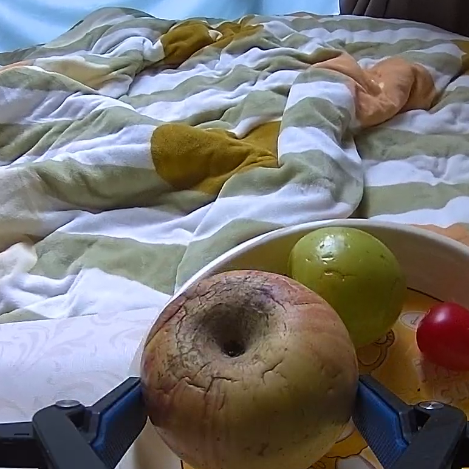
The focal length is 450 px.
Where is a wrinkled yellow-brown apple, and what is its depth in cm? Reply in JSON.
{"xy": [249, 375], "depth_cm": 11.6}
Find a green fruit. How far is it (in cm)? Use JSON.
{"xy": [345, 277], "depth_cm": 17.7}
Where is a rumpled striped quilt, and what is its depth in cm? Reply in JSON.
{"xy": [105, 149], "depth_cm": 56.2}
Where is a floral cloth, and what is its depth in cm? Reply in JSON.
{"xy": [7, 361], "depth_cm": 21.5}
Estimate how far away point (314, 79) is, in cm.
64.6
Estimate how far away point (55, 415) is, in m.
0.094
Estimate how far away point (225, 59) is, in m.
0.797
